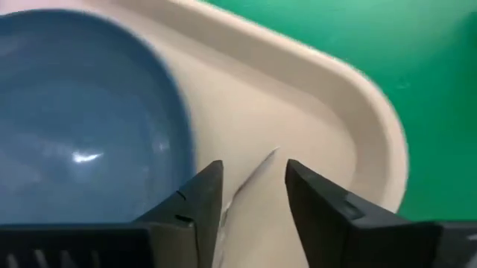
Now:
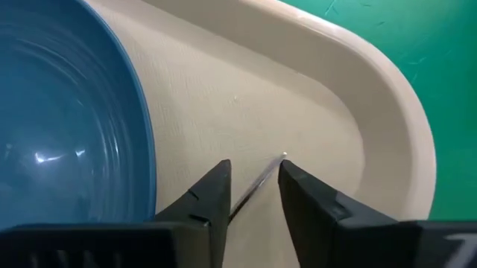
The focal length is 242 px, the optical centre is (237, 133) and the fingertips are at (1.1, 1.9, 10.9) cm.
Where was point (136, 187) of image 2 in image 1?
[180, 179]
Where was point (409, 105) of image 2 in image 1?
[388, 124]
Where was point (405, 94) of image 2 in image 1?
[387, 114]
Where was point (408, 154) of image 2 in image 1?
[385, 160]
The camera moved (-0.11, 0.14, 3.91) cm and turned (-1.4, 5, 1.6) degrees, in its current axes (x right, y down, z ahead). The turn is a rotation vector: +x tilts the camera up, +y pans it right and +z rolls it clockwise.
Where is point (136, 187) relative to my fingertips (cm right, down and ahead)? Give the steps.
Match in image 1: (180, 179)
Lens distortion: small
With the camera's turn undone = (180, 179) rotated by (1.4, -5, -1.6) degrees = (159, 176)
Shift in x = 159 − 136 = 23 px
Pixels from centre = 159 − 237 = -78 px
Depth = (focal length × move right − pixels from centre × move ahead) ÷ shift = (242 × (-0.11) − (-78) × 3.91) ÷ 23 = (-26.62 − (-304.98)) ÷ 23 = 278.36 ÷ 23 = 12.1 cm
Right of the camera = (x − centre x) × depth ÷ focal length = (136 − 237) × 12.1 ÷ 242 = -5.0 cm
Down from the camera = (y − centre y) × depth ÷ focal length = (187 − 133) × 12.1 ÷ 242 = 2.7 cm
Offset = (right, down, depth) − fingertips = (-5.0, 2.7, 12.1) − (1.1, 1.9, 10.9) = (-6.1, 0.8, 1.2) cm
Is that point where the fingertips would close? no
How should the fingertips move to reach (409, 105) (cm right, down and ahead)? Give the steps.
Match in image 1: (388, 124)
Lens distortion: small
With the camera's turn undone = (388, 124) rotated by (1.4, -5, -1.6) degrees = (360, 115)
Shift in x = 360 − 409 = -49 px
Pixels from centre = 360 − 237 = 123 px
Depth = (focal length × move right − pixels from centre × move ahead) ÷ shift = (242 × (-0.11) − 123 × 3.91) ÷ (-49) = (-26.62 − 480.93) ÷ (-49) = -507.55 ÷ (-49) = 10.4 cm
Right of the camera = (x − centre x) × depth ÷ focal length = (409 − 237) × 10.4 ÷ 242 = 7.4 cm
Down from the camera = (y − centre y) × depth ÷ focal length = (105 − 133) × 10.4 ÷ 242 = -1.2 cm
Offset = (right, down, depth) − fingertips = (7.4, -1.2, 10.4) − (1.1, 1.9, 10.9) = (6.3, -3.1, -0.5) cm
Is that point where the fingertips would close? no
